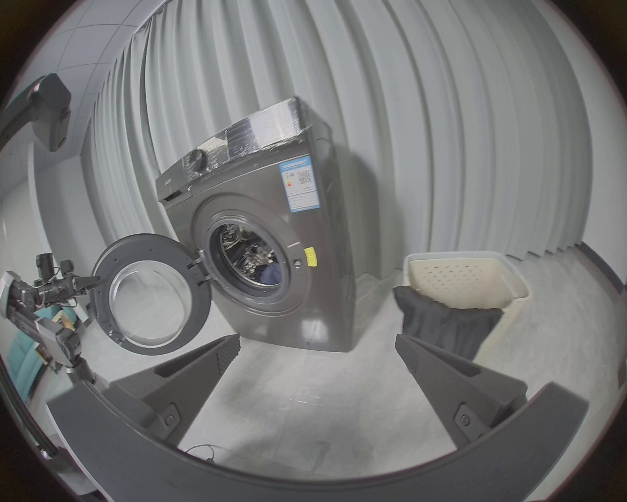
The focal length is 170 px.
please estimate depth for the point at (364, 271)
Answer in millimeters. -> 1072 mm
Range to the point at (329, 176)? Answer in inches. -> 17.0 in
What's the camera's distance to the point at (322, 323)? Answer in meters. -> 0.555 m
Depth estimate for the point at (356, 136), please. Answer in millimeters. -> 693 mm
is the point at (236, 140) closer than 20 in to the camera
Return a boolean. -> true
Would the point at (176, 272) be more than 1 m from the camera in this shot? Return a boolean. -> false
